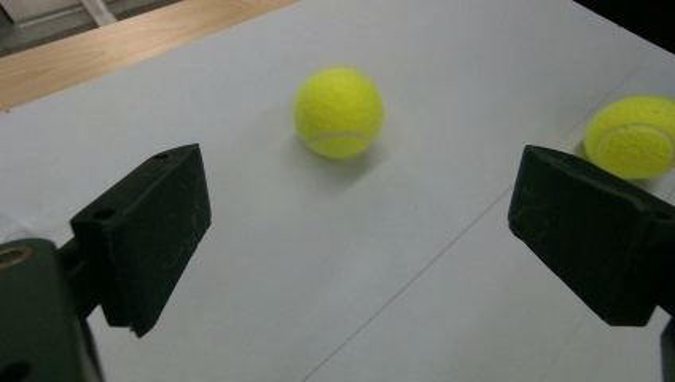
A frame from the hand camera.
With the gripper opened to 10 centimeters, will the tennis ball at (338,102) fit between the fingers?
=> yes
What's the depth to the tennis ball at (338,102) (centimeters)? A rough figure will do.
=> 23 centimeters
